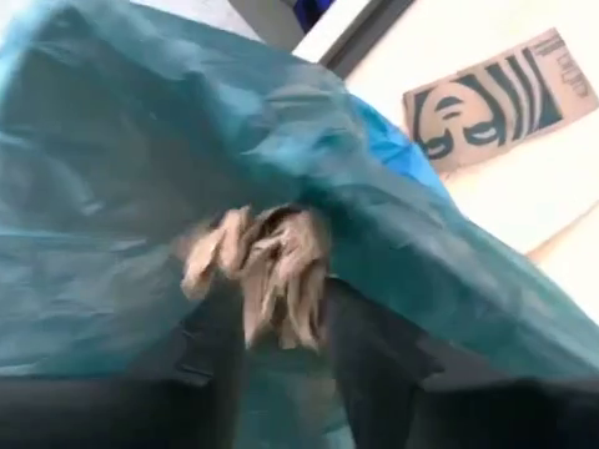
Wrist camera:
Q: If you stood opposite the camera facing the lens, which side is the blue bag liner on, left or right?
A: Right
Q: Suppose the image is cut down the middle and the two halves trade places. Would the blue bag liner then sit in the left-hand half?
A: No
